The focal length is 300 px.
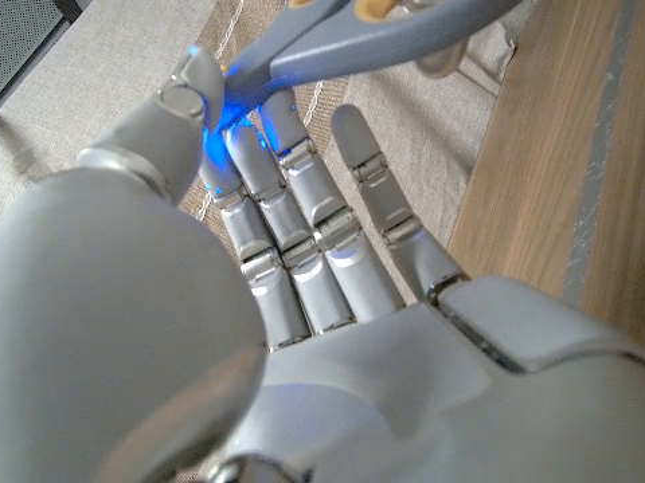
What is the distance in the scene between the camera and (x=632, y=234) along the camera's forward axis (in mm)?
224

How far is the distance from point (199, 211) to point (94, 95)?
29.9cm

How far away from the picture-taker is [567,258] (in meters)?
0.268

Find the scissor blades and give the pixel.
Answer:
(319, 40)

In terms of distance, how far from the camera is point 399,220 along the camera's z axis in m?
0.127

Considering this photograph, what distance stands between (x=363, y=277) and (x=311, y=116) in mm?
512

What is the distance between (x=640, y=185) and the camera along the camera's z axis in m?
0.235

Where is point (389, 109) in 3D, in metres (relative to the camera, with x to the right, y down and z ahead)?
(0.123, -0.230, 0.585)

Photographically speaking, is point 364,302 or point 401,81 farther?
point 401,81

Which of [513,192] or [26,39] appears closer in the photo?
[513,192]

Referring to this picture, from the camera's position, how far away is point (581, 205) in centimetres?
28.1

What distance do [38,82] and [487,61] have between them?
877mm

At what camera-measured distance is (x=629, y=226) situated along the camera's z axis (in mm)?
229

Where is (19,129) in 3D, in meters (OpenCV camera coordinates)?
(-0.541, -0.184, 0.495)

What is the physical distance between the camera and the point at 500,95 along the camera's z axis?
1.985 feet

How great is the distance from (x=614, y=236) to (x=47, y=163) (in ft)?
2.431

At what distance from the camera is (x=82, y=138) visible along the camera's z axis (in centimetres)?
50.5

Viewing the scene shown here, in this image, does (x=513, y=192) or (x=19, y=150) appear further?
(x=19, y=150)
